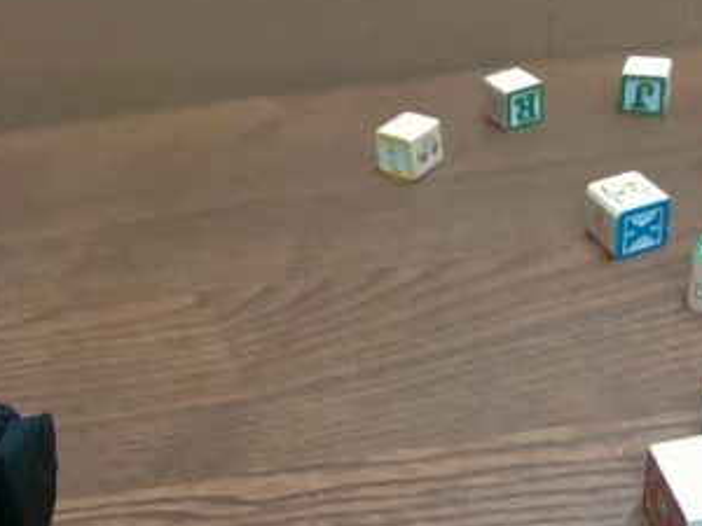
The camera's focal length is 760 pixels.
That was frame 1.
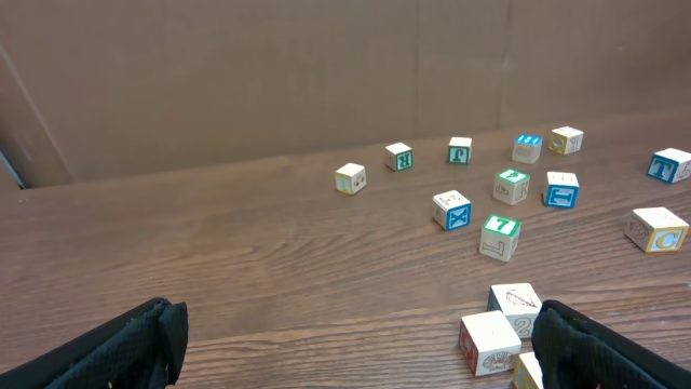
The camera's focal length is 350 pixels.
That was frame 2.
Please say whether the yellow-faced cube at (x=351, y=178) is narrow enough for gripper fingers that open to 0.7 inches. nope
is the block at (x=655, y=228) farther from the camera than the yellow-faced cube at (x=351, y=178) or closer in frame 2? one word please closer
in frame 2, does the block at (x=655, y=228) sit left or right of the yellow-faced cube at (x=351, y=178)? right
